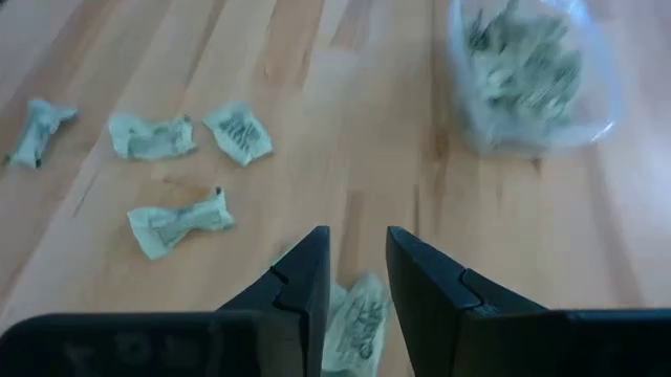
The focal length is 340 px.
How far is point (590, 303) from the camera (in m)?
0.193
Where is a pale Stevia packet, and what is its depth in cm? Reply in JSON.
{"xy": [241, 134], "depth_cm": 23.3}
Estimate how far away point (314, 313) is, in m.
0.072
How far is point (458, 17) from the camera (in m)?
0.238
